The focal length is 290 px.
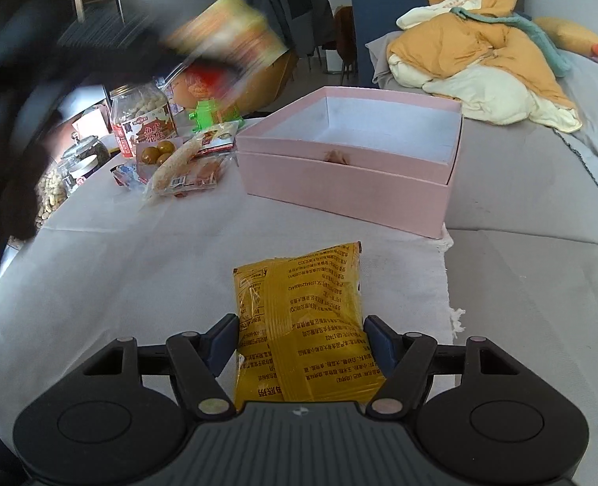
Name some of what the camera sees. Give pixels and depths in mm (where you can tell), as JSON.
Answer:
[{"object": "white tablecloth", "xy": [139, 268], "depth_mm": 240}, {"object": "pink box", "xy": [347, 186], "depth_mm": 233}, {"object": "green candy dispenser", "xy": [214, 113]}, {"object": "peanut jar", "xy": [143, 117], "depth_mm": 420}, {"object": "yellow snack bag", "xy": [302, 319], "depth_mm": 118}]

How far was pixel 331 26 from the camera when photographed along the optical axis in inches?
50.26

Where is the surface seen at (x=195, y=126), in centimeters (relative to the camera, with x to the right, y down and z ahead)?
(-21.0, -23.7, 53.5)

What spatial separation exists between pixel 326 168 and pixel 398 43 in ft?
3.04

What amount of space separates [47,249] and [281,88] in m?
1.65

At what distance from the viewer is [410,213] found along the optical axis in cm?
21.6

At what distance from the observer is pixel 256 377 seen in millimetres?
107

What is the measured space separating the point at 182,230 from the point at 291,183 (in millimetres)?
116

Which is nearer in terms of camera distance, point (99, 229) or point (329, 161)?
point (329, 161)

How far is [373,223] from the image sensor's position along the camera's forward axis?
243 millimetres

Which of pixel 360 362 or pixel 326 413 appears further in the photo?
pixel 360 362

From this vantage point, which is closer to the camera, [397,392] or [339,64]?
[397,392]

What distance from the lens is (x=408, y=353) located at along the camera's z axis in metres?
0.08

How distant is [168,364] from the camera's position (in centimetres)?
7.9

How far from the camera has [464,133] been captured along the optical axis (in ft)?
1.77

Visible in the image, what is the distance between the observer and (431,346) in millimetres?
82

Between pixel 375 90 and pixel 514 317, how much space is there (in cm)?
32.1

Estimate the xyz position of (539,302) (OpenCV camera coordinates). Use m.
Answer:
(0.259, 0.062, 0.233)
